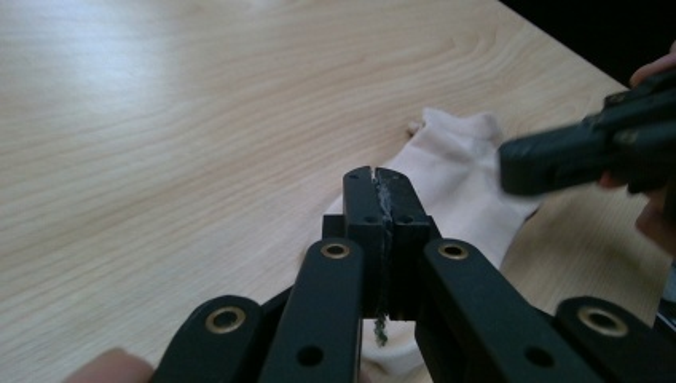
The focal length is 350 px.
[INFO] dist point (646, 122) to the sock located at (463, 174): 0.09 metres
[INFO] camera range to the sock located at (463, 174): 0.21 metres
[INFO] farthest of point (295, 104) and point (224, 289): Point (295, 104)
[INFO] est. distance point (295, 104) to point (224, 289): 0.13 metres
